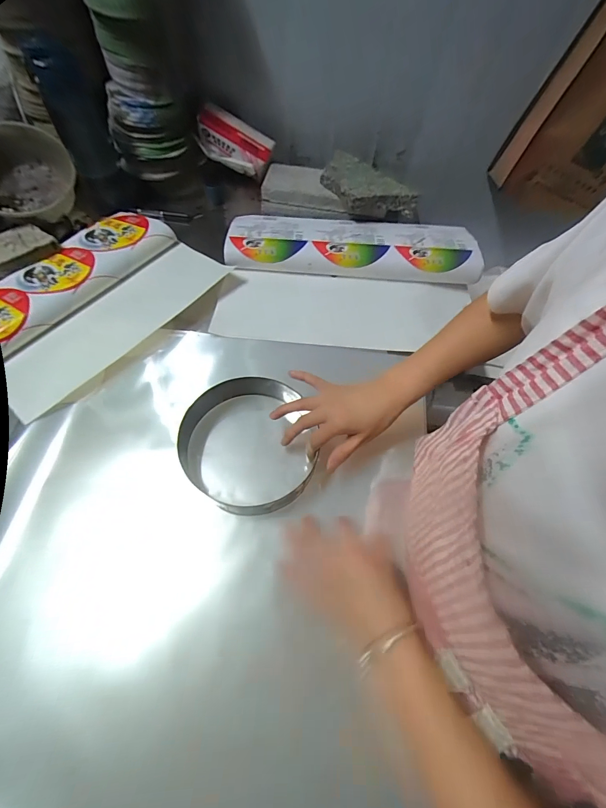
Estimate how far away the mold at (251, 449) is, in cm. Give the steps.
Endpoints: (177, 454), (318, 454)
Physical span ~ 19.2 cm
Span in the image = 318 - 177 = 141 px
Focal length ~ 340 px
Distance from the camera = focal length * physical span / span in the image = 340 * 19.2 / 141 = 46.3 cm
